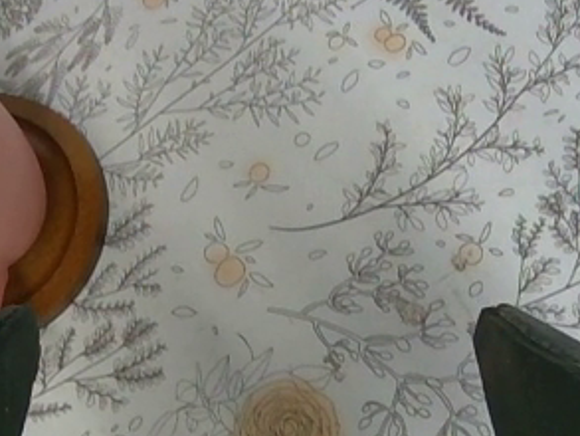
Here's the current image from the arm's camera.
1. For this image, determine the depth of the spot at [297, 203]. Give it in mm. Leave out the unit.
313
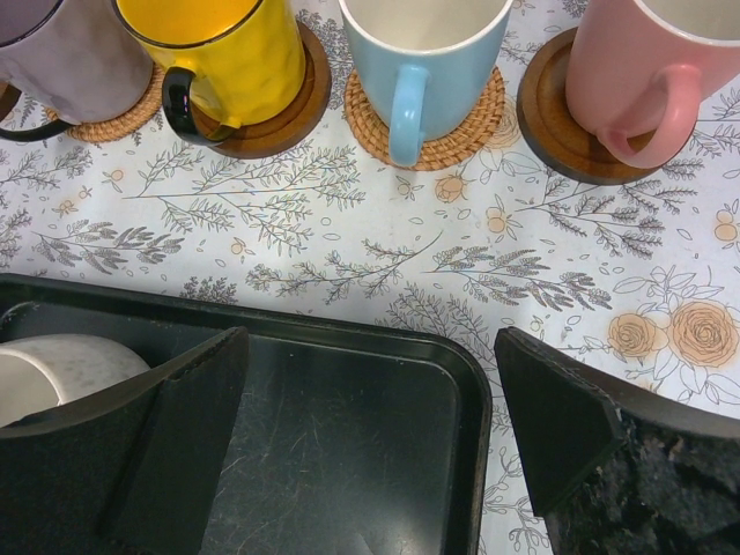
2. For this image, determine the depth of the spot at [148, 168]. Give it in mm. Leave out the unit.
317
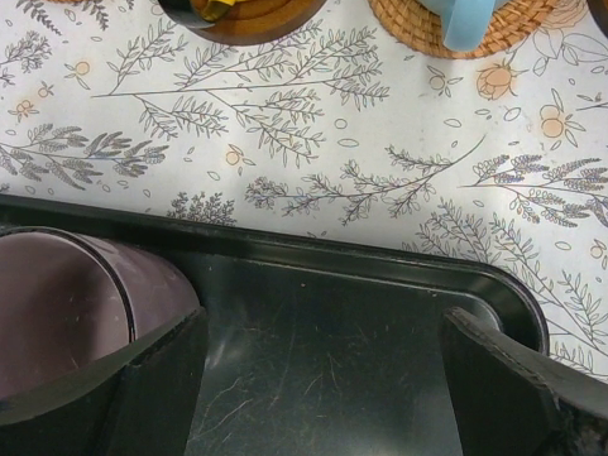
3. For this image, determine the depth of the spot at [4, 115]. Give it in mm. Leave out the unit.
303
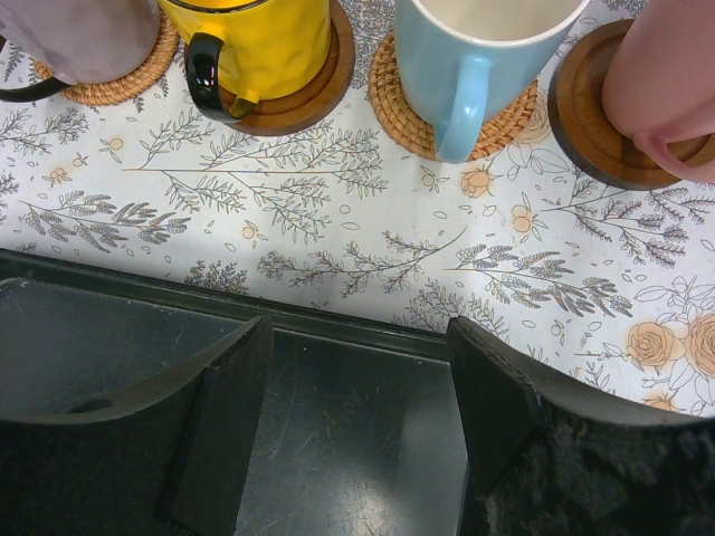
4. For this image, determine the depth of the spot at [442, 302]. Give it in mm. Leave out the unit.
264
